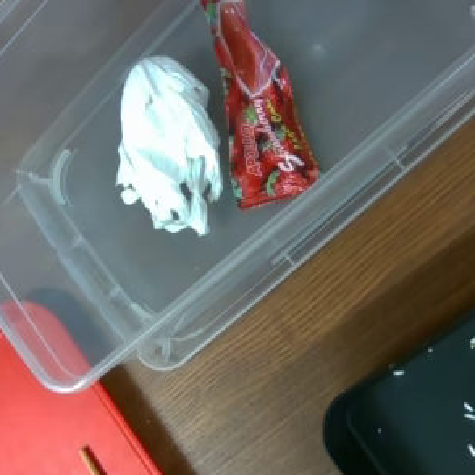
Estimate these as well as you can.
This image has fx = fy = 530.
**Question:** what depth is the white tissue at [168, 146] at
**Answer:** I'd estimate 0.317 m.

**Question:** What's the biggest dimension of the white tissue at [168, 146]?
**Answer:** Somewhere around 0.100 m.

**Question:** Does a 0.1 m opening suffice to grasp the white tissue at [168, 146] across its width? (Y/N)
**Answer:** Y

